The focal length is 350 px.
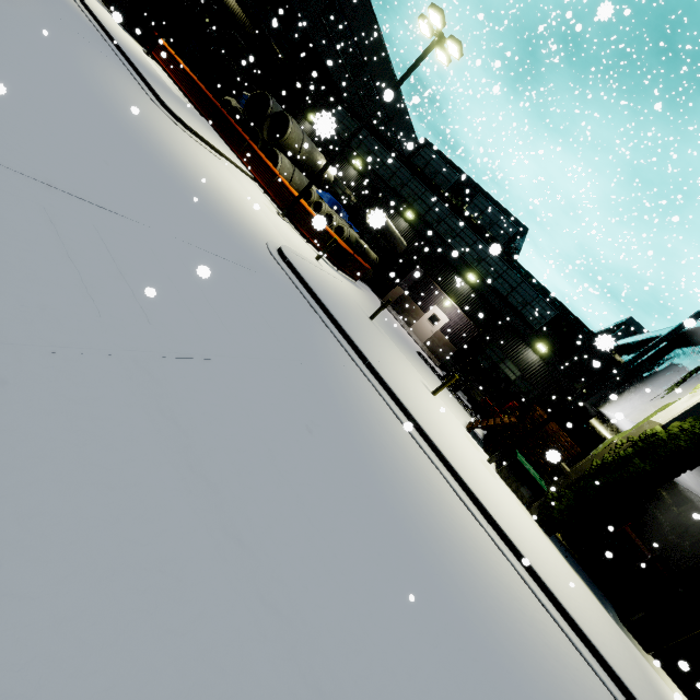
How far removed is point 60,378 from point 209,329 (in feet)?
7.77

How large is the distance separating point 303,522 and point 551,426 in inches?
492

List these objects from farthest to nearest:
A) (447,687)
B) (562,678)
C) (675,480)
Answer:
(675,480)
(562,678)
(447,687)

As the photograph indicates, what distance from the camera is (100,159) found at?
6.43 m

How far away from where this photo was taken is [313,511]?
411cm

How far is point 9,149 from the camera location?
455 cm

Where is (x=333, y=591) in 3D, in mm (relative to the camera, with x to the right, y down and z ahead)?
(-170, 2416, 3506)

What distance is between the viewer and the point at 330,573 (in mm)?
3646

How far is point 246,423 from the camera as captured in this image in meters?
4.31

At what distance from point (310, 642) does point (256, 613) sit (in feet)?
1.92

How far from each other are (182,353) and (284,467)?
6.18 ft

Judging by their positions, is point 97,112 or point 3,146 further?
point 97,112

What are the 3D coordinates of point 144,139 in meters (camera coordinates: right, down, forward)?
(-5.50, -5.64, 9.38)

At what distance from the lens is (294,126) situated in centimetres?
1989

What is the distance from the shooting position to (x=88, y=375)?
3111 millimetres

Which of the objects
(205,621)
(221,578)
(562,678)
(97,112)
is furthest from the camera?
(97,112)

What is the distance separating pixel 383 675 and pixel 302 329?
629 centimetres

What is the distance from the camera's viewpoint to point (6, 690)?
163cm

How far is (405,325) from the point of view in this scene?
2472 centimetres

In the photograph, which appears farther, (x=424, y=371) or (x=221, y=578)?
(x=424, y=371)

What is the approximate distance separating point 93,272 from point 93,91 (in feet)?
27.1

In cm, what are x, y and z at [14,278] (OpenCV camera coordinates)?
(-311, -66, 325)

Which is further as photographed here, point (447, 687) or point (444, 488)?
point (444, 488)
